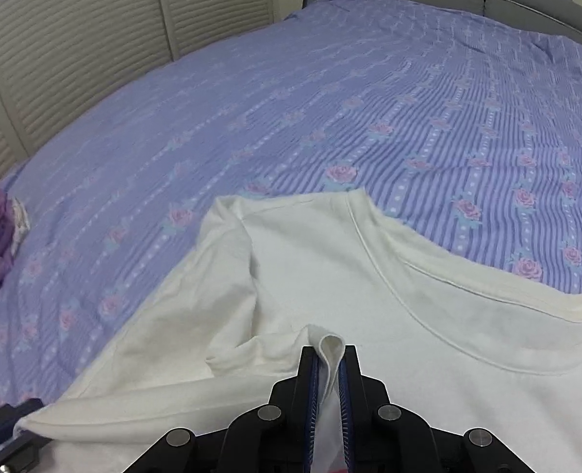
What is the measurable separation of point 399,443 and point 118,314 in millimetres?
200

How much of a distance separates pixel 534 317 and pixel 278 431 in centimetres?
16.1

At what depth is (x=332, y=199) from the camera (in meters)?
0.203

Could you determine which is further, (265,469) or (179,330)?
(179,330)

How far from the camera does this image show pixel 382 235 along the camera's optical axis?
0.587 feet

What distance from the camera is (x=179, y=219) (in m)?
0.234

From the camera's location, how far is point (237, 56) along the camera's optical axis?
603 mm

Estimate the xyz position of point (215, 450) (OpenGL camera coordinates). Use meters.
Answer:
(-0.022, -0.054, -0.061)

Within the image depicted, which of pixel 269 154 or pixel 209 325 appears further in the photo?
pixel 269 154

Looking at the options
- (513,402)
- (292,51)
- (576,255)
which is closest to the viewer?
(513,402)

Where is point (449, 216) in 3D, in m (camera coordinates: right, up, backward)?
(0.111, 0.017, -0.191)

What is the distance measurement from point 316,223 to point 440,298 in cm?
9.0

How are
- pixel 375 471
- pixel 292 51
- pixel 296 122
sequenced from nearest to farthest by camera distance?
1. pixel 375 471
2. pixel 296 122
3. pixel 292 51

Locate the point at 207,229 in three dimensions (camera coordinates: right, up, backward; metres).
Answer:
(-0.058, 0.006, -0.204)

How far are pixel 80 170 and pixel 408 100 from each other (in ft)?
1.502

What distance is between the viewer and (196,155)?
11.63 inches

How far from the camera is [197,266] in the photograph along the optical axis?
182mm

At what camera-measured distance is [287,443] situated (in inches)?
2.50

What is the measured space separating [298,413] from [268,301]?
9.0cm

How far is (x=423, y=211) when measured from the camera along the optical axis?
19.6 cm

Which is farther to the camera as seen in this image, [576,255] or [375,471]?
[576,255]

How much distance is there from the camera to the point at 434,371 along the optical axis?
127 mm

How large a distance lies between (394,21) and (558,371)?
110.6 cm
